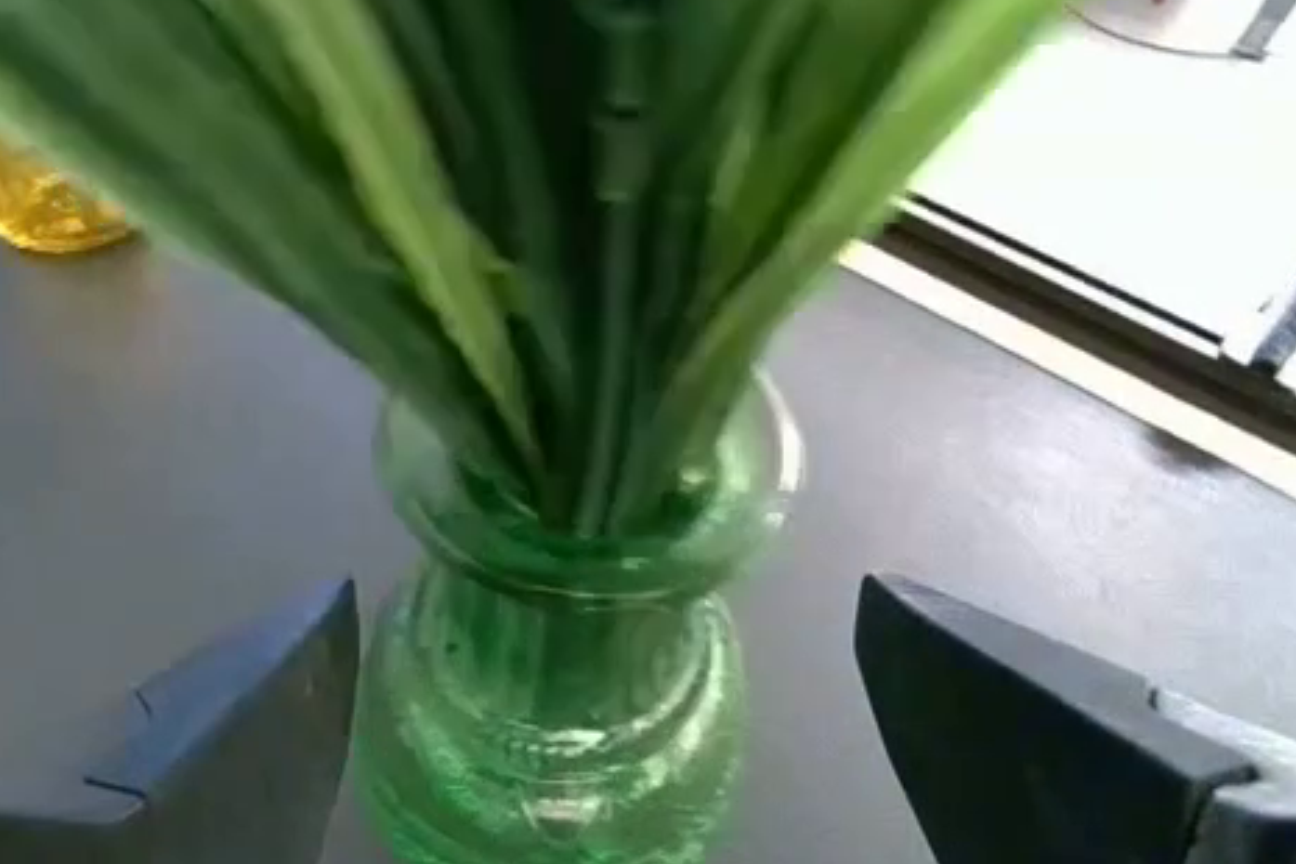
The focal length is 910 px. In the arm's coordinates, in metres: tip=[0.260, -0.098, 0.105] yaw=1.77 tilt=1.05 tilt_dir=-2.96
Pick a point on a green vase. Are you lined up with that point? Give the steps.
Green vase: pixel (569, 709)
Where the gripper would land, going straight down: (632, 613)
Gap right in the image ≈ -0.006 m
Gap up in the image ≈ 0.001 m
Image right, in the arm's axes = (cos(yaw), sin(yaw)) = (cos(1.77), sin(1.77)) = (-0.198, 0.980)
Image up, in the arm's axes = (-sin(yaw), cos(yaw)) = (-0.980, -0.198)
Move = gap right · image right + gap up · image up = -0.006 · (-0.198, 0.980) + 0.001 · (-0.980, -0.198) = (0.000, -0.006) m
New position = tip + move = (0.260, -0.098) + (0.000, -0.006) = (0.260, -0.104) m
Distance to move = √(0.000² + (-0.006)²) = 0.006 m
Lined up (within 0.02 m)? 0.006 < 0.02, so yes
